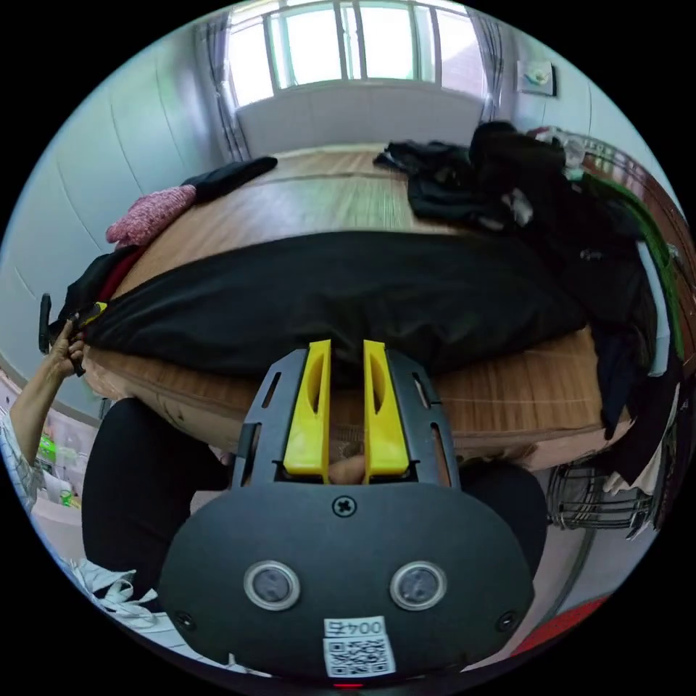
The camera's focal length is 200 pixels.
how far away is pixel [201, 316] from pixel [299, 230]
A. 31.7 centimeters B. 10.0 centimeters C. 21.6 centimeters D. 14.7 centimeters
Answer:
A. 31.7 centimeters
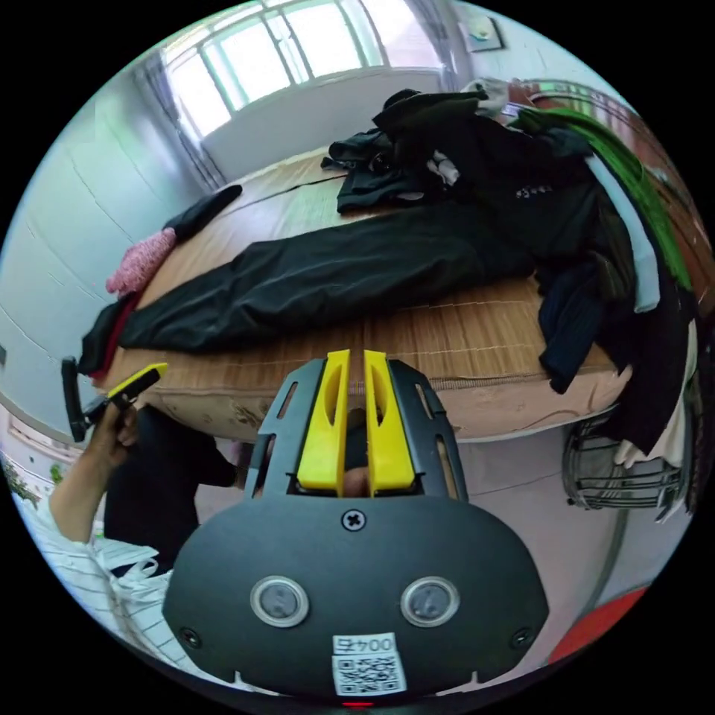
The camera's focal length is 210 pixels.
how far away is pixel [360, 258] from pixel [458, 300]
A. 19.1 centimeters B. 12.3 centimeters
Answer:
A. 19.1 centimeters
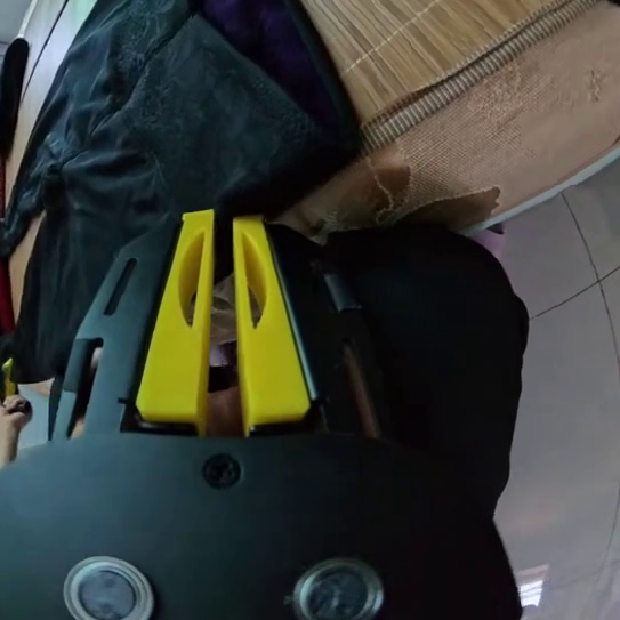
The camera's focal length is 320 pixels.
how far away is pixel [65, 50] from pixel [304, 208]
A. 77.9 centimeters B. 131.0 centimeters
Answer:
A. 77.9 centimeters
